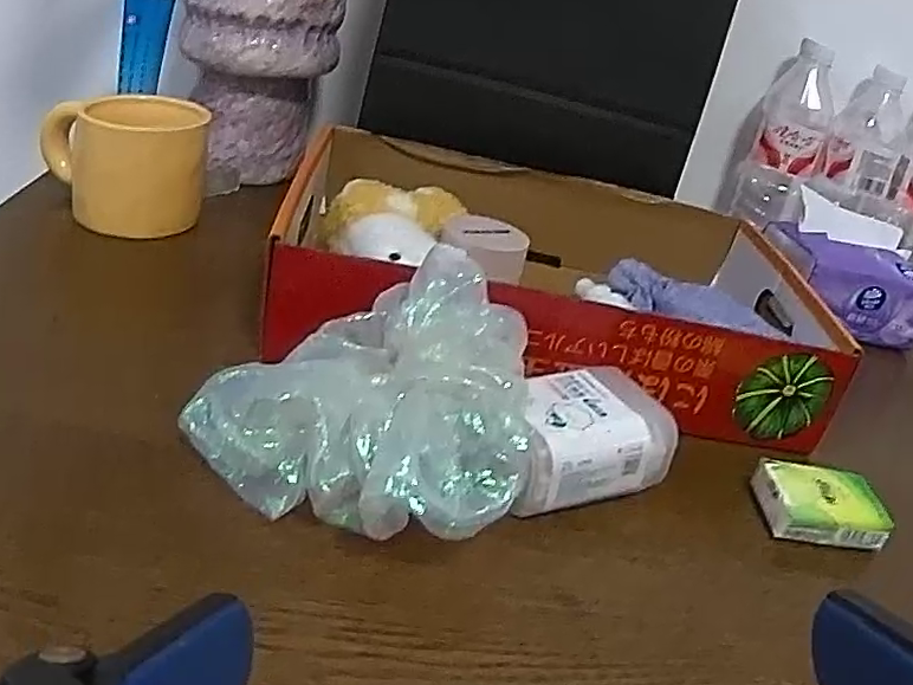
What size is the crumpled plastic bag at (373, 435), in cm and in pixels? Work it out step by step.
True size: about 13.3 cm
Endpoints: (255, 511), (526, 339)
Size in the image = sqrt((526 - 255)^2 + (511 - 339)^2) = 321 px
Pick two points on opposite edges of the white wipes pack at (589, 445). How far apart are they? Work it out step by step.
True size: about 6.6 cm
Endpoints: (576, 369), (600, 502)
Size in the image = sqrt((600 - 576)^2 + (502 - 369)^2) = 135 px
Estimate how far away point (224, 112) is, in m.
0.638
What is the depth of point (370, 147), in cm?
61.1
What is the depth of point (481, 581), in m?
0.348
